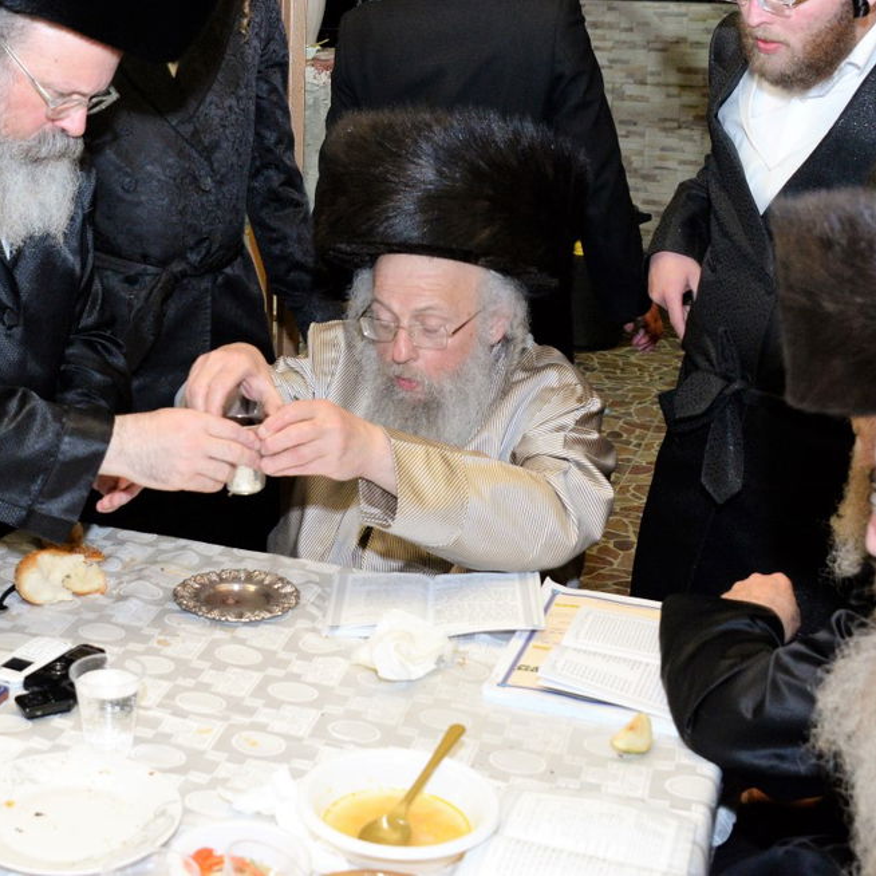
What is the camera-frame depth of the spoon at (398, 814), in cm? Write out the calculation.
Opposite edges: (465, 726), (364, 841)
True size across the view ≈ 12.4 cm
Apparent size = √((465 - 364)² + (841 - 726)²) = 153 px
Focal length ≈ 1460 px
Distance from the camera = focal length × true size / apparent size = 1460 × 12.4 / 153 = 118.3 cm
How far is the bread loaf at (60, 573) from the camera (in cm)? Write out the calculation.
Opposite edges: (13, 582), (101, 566)
True size across the view ≈ 10.4 cm
Apparent size = √((101 - 13)² + (582 - 566)²) = 89 px
Distance from the camera = focal length × true size / apparent size = 1460 × 10.4 / 89 = 170.6 cm
